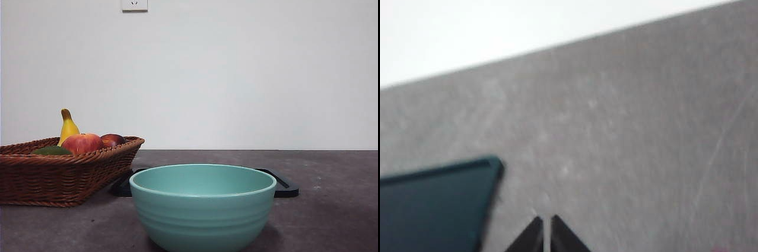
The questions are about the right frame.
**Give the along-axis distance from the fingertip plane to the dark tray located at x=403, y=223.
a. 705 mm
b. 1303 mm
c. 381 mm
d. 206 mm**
d

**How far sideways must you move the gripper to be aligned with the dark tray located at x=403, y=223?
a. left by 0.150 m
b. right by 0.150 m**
a

